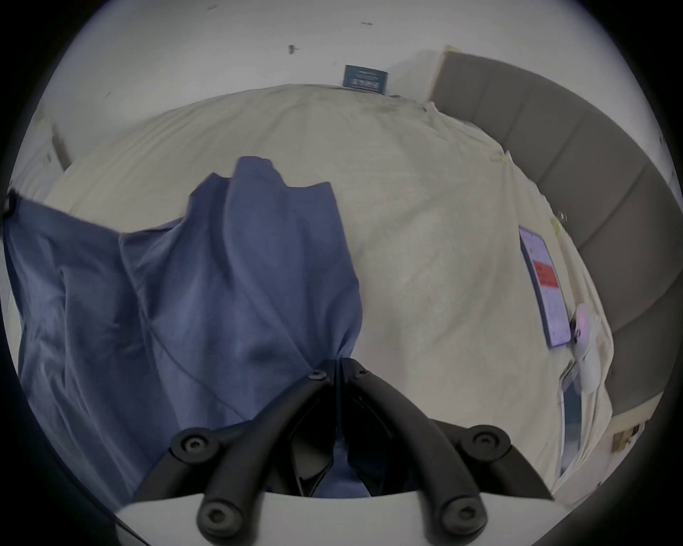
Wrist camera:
<question>please estimate depth for the point at column 294, row 199</question>
<answer>17.6 centimeters</answer>
<question>Tell me the distance from the viewpoint to the point at column 299, row 328.</question>
<answer>12.7 centimeters</answer>
<question>Is the point at column 257, row 390 less than 20 centimeters out from the lens?</question>
<answer>Yes</answer>
<question>The point at column 257, row 310 vs the point at column 343, row 160, which is nearer the lens?</question>
<answer>The point at column 257, row 310</answer>
